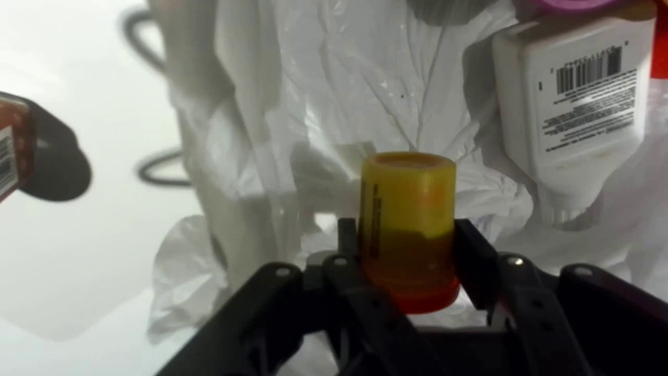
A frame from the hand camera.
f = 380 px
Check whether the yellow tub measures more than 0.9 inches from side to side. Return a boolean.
true
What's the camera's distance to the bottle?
6.4 inches
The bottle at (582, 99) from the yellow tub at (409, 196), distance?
3.6 inches
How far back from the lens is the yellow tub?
5.4 inches
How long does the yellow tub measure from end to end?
2.4 inches
